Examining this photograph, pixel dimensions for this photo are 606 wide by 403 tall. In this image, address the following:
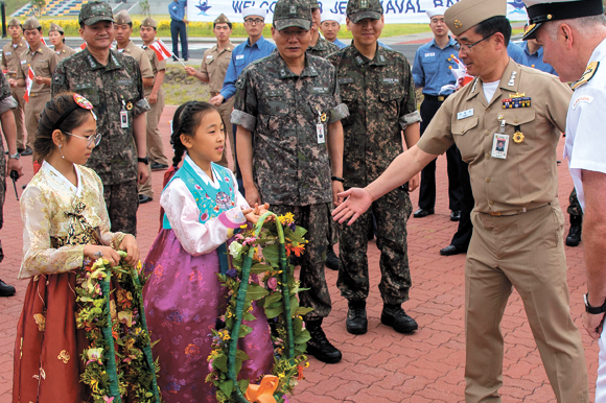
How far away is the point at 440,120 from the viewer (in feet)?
12.7

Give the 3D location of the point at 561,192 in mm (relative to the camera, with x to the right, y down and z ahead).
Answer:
(3303, -114, 9401)

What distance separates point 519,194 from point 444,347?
1915mm

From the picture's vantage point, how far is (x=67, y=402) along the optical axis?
3.18 meters

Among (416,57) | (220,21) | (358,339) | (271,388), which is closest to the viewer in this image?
(271,388)

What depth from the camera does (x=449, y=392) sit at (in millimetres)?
4473

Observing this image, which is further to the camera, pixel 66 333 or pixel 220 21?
pixel 220 21

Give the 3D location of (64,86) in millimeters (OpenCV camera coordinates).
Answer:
(-1816, -875, 5772)

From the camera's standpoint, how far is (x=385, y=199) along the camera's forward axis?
17.4ft

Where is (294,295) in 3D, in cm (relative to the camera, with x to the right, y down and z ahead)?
(-4, 47, 371)

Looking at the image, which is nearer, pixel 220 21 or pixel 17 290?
pixel 17 290

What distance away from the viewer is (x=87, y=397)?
3270 mm

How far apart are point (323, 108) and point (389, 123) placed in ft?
2.53

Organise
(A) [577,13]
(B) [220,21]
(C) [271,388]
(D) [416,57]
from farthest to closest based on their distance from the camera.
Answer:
(B) [220,21] → (D) [416,57] → (C) [271,388] → (A) [577,13]

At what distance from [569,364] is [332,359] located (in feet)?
5.83

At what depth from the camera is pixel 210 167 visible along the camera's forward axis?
384 cm

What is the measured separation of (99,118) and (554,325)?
3820 mm

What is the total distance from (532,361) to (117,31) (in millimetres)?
7393

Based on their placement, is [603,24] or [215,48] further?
[215,48]

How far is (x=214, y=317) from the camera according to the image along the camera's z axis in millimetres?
3596

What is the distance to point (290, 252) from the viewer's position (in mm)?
3802

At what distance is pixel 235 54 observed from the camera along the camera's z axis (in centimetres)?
881

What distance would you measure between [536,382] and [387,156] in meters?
1.93
